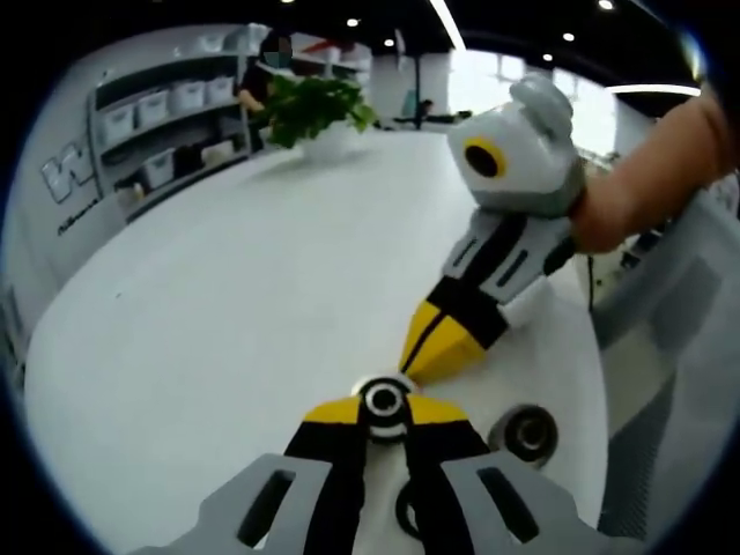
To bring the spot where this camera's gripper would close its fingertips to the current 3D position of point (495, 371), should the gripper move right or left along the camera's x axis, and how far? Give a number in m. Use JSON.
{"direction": "right", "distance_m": 0.078}

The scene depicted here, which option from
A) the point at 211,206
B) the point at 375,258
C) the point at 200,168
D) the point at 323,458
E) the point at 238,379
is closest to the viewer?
the point at 323,458

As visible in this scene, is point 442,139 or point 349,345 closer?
point 349,345

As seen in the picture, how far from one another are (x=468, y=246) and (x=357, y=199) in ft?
0.92

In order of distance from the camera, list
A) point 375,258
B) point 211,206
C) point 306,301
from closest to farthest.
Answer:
1. point 306,301
2. point 375,258
3. point 211,206

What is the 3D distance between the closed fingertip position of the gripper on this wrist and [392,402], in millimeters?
10

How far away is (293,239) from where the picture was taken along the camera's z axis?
0.30 meters

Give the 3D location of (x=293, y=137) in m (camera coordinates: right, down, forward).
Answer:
(-0.242, -0.417, 0.579)

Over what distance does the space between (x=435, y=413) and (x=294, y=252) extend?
239mm

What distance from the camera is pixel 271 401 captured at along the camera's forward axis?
0.450ft

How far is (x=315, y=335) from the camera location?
18.0 cm

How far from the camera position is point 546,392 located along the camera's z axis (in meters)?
0.13

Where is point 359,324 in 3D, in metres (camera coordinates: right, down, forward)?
(-0.015, 0.031, 0.188)

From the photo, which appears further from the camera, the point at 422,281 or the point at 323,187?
the point at 323,187

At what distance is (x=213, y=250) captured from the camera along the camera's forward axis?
0.29 meters

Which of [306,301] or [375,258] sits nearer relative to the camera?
[306,301]

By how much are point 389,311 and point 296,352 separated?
0.261 ft

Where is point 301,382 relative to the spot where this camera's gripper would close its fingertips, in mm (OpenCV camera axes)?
(-55, 7, 34)

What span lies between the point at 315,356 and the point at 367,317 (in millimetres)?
52

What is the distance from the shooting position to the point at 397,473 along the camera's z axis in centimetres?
10.4

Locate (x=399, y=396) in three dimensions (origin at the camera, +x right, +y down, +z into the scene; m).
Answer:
(0.011, 0.061, 0.123)

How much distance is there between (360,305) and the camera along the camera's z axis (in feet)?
0.67

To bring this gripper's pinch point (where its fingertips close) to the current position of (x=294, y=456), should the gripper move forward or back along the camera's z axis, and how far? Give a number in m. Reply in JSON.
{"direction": "back", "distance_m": 0.057}

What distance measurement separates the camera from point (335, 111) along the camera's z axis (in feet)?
1.76

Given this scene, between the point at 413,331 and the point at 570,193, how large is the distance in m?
0.12

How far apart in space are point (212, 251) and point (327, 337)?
0.24 meters

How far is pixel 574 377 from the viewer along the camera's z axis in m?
0.13
